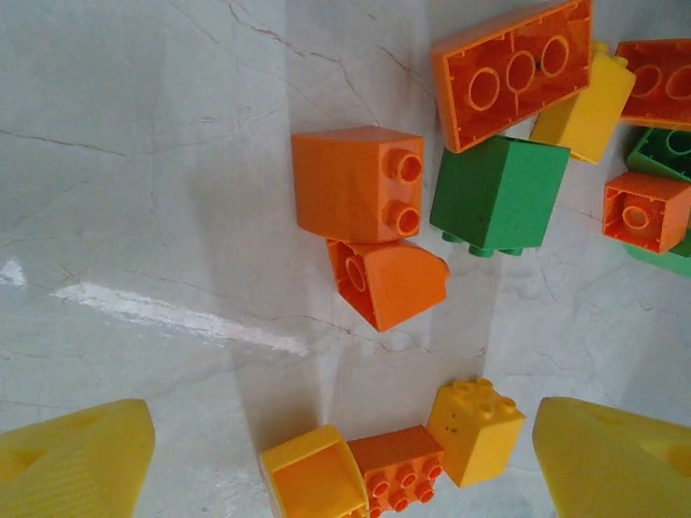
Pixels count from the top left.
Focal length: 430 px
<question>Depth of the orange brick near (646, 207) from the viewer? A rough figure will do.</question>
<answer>That's 0.21 metres.</answer>
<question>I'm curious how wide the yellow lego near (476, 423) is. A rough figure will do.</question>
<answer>I'd say 0.04 metres.</answer>
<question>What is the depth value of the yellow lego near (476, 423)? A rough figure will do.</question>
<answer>It's about 0.20 metres away.</answer>
